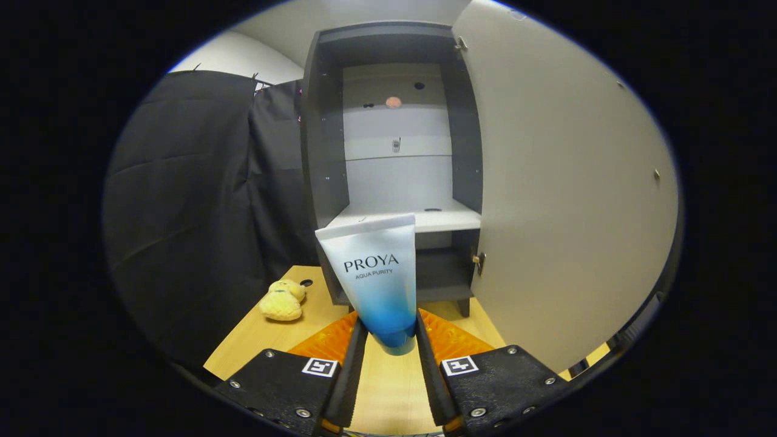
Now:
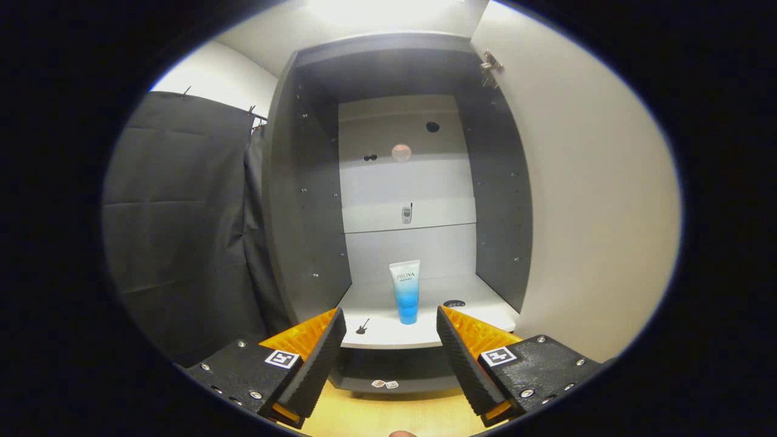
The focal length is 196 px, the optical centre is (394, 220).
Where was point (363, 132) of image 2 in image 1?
[363, 87]
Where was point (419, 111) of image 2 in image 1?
[409, 74]
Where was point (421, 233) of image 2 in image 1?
[407, 160]
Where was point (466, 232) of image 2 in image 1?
[444, 161]
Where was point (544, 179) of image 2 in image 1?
[487, 115]
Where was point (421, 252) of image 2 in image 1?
[407, 174]
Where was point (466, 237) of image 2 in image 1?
[442, 167]
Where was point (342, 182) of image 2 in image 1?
[345, 123]
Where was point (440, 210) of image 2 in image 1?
[422, 145]
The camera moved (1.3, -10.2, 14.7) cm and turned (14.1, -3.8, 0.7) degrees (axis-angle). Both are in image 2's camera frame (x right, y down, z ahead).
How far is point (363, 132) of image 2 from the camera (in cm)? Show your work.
Match in image 1: (363, 87)
Lens distortion: too large to triangulate
Depth: about 48.7 cm
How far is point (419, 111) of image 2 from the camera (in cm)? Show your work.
Match in image 1: (409, 74)
Lens distortion: too large to triangulate
Depth: about 47.4 cm
